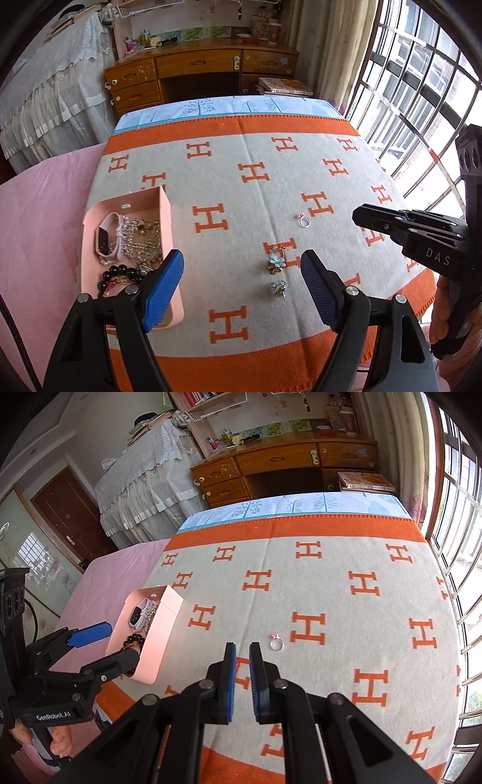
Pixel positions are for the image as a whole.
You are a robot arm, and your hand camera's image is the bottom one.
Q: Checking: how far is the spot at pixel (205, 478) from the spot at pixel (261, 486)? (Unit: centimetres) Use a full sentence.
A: The straight-line distance between the spot at pixel (205, 478) and the spot at pixel (261, 486) is 39.4 centimetres.
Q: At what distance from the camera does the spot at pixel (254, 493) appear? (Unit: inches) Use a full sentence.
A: The spot at pixel (254, 493) is at a depth of 43.8 inches.
